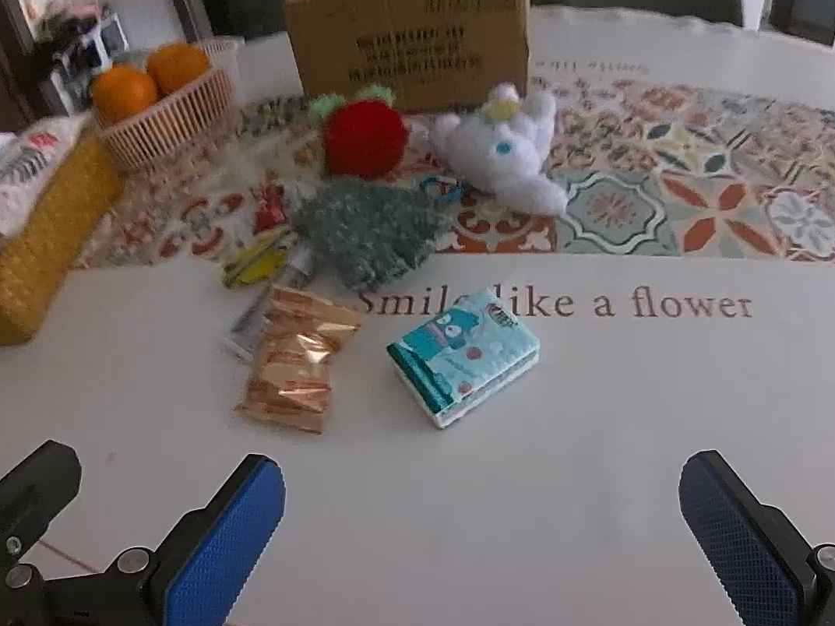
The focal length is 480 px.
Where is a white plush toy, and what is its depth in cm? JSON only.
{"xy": [496, 149], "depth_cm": 34.2}
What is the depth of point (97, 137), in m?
0.411
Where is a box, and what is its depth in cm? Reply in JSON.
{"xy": [435, 26], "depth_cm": 38.8}
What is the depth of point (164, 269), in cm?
36.5
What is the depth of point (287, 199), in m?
0.402
